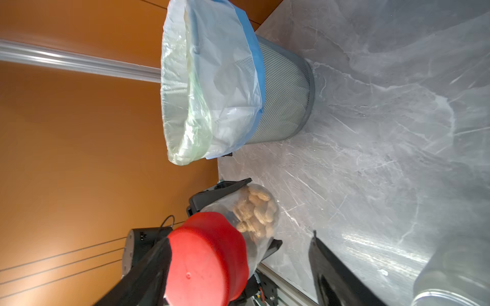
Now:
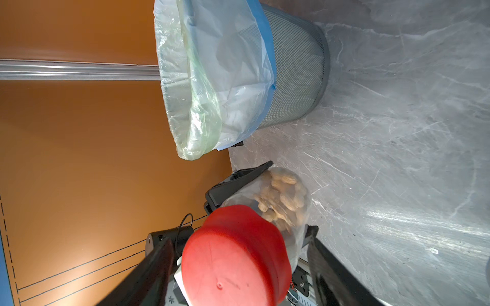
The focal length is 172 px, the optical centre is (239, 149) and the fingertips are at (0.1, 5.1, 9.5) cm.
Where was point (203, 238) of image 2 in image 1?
[180, 235]
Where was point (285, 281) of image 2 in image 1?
[241, 279]
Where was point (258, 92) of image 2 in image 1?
[247, 113]
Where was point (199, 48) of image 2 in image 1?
[200, 72]
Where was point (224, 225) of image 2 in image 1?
[199, 227]
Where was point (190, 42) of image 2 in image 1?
[192, 67]
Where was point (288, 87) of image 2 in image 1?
[275, 112]
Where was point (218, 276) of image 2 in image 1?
[188, 267]
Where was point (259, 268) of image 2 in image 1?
[221, 264]
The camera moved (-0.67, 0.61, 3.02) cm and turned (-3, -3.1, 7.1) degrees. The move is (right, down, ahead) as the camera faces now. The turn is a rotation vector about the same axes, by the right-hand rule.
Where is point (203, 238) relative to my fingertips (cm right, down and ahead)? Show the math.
Match in image 1: (180, 235)
Lens distortion: small, but non-square pixels can throw off triangulation
Depth by eye ≈ 10.4 cm
Right of the camera ≈ -2.2 cm
Down from the camera ≈ 5.0 cm
From the fingertips = (right, down, depth) - fingertips = (-2.2, 5.0, 10.4) - (0.1, 5.1, 9.5) = (-2.3, -0.1, 0.9) cm
Is that point where the fingertips would close? maybe
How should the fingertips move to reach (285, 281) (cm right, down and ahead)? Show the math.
Match in image 1: (241, 279)
Lens distortion: small
Without the rotation = (241, 279) rotated by (3, 3.1, -7.1) degrees = (265, 264)
Shift in x = 265 - 285 = -20 px
Pixels from centre = 265 - 239 = 26 px
Depth = (focal length · move right - pixels from centre · move ahead) / shift = (172 · (-0.67) - 26 · 3.02) / (-20) = (-115.24 - 78.52) / (-20) = -193.76 / (-20) = 9.7 cm
Right of the camera ≈ 2.6 cm
Down from the camera ≈ 7.0 cm
From the fingertips = (right, down, depth) - fingertips = (2.6, 7.0, 9.7) - (0.1, 5.1, 9.5) = (2.5, 1.9, 0.2) cm
Is that point where the fingertips would close? maybe
